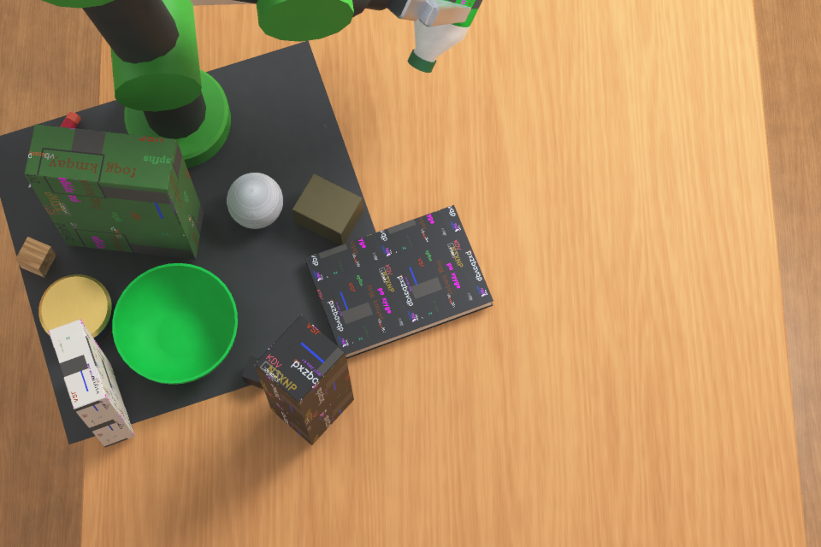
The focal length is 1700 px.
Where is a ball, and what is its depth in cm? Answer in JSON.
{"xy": [255, 200], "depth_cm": 198.3}
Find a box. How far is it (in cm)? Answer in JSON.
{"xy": [115, 191], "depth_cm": 183.7}
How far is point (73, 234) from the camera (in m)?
1.995
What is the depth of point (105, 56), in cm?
211.7
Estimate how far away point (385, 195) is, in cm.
205.1
